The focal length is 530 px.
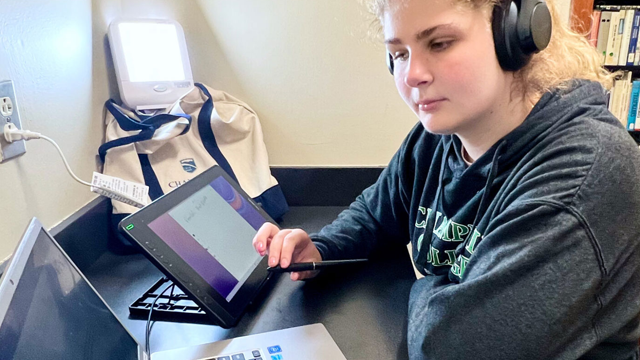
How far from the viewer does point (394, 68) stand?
2.73ft

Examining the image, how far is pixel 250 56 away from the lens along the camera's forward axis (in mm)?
1374

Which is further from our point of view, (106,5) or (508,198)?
(106,5)

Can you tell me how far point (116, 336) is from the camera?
2.11 feet

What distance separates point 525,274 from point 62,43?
92 centimetres

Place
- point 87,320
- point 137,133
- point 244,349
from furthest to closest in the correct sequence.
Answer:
1. point 137,133
2. point 244,349
3. point 87,320

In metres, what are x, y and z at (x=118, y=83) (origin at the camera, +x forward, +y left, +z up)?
(1.24, 0.48, 0.23)

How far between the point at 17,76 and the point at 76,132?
0.23 meters

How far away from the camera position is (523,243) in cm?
63

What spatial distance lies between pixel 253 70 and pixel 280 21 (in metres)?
0.14

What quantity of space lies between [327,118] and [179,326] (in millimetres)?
786

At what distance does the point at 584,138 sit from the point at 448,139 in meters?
0.27

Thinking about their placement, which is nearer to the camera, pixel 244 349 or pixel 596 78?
pixel 244 349

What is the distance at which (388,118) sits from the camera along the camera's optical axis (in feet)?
4.69

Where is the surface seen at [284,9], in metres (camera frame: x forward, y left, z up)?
(1.35, 0.09, 0.42)

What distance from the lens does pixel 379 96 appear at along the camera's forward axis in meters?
1.41

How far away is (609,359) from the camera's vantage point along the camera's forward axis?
2.32 feet

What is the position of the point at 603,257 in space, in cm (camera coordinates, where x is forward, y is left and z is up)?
(63, -33, -9)

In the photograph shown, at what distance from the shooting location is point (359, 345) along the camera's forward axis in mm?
733

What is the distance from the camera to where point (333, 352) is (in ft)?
2.27

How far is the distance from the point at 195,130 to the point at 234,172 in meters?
0.14

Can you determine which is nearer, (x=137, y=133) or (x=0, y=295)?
(x=0, y=295)

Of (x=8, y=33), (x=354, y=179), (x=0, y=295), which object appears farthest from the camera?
(x=354, y=179)
